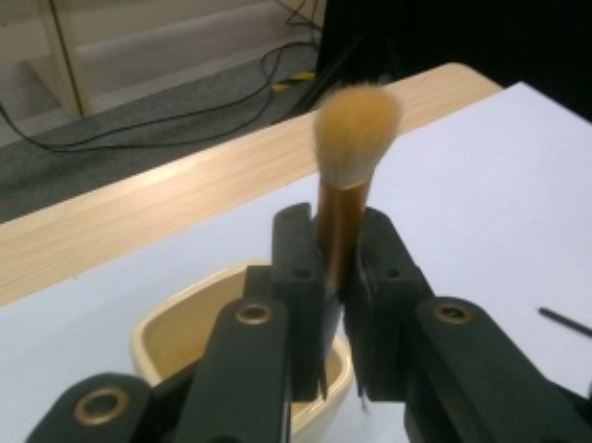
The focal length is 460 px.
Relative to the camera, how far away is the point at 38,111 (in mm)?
1416

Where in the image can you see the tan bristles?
(354, 136)

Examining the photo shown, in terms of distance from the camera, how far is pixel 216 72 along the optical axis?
5.855ft

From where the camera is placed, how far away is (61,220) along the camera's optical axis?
0.397 metres

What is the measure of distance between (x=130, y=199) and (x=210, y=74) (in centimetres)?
147.2

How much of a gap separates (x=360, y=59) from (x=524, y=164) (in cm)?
119.3

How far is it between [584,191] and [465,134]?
0.136m

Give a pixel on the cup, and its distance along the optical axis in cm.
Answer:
[176, 329], 22.5 cm

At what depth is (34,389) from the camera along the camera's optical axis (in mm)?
282

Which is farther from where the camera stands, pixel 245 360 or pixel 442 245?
pixel 442 245

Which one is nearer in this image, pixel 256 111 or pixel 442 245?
pixel 442 245

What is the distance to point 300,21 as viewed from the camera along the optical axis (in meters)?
2.056

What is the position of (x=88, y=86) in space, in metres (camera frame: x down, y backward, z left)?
(-0.457, -1.505, 0.702)

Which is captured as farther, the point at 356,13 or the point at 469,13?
the point at 356,13

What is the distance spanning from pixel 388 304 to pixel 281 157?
16.54 inches

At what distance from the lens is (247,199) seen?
0.443 metres

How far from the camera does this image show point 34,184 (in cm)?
128.4

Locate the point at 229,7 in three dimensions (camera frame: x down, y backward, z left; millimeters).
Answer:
(-751, -1565, 235)

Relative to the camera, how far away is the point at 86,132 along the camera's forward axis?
1449mm
